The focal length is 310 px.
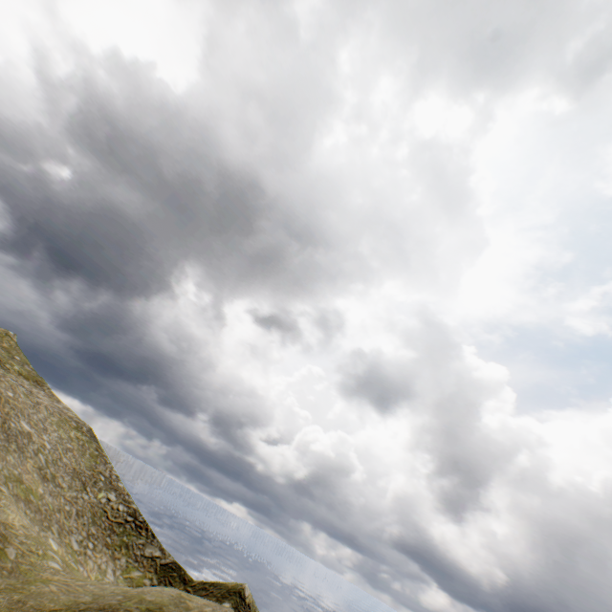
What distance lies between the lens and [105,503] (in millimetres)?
34812

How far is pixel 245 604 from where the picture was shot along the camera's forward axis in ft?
98.7

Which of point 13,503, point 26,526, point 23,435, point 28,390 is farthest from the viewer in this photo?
point 28,390

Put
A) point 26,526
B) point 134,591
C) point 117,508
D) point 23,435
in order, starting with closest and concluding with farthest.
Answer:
point 134,591 < point 26,526 < point 23,435 < point 117,508

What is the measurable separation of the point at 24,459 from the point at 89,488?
10.1 meters

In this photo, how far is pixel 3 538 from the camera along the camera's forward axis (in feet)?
55.3

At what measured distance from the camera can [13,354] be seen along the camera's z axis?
51.6 metres

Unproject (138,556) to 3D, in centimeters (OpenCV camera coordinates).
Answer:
(-1764, 2628, 3216)

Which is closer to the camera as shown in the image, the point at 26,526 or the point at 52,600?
the point at 52,600

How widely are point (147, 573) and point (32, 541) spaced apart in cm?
1807

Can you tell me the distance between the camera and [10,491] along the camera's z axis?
22281 mm

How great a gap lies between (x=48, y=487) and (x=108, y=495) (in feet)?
30.6

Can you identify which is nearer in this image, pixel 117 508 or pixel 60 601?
pixel 60 601

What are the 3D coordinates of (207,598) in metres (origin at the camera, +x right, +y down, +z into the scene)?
(-9.55, 28.48, 29.83)

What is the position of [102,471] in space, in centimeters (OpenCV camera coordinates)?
(-2557, 2087, 3850)

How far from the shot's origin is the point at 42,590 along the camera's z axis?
46.1 ft

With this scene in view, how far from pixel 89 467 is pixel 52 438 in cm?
621

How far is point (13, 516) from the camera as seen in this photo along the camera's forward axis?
19.7m

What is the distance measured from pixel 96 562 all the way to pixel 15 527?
13.8 metres

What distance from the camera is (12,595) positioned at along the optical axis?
1316cm

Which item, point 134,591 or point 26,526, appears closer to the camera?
point 134,591

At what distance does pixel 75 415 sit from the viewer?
4591 cm

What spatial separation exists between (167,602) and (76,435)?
34.8 metres
